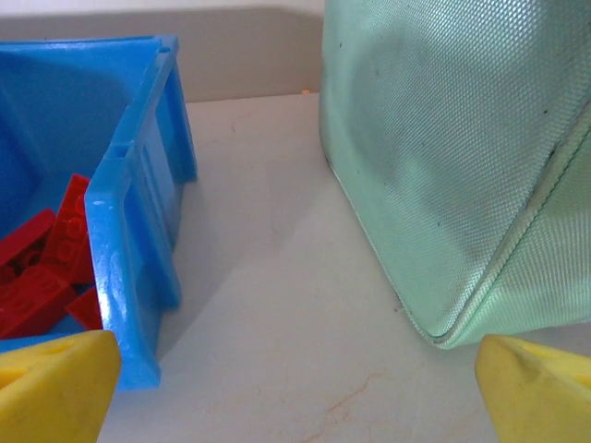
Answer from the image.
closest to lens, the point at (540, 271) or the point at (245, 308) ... point at (540, 271)
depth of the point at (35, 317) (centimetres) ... 20.3
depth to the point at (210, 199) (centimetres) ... 30.6
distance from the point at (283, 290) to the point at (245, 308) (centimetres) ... 2.7
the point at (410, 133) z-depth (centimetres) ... 18.4
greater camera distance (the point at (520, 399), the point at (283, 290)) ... point at (283, 290)
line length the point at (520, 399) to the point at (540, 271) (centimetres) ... 8.7
